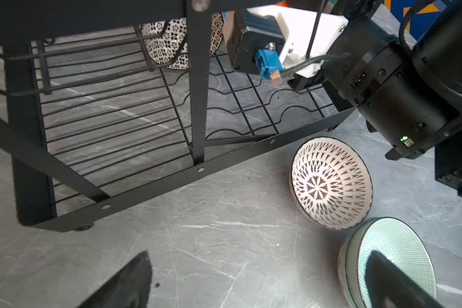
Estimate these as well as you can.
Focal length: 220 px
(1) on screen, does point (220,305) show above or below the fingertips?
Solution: below
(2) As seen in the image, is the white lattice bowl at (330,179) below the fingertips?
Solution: no
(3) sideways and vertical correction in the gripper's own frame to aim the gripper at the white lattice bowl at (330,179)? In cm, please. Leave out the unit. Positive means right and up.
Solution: [11.0, -11.5]
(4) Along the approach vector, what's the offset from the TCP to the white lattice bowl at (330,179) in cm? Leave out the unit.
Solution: 20.9
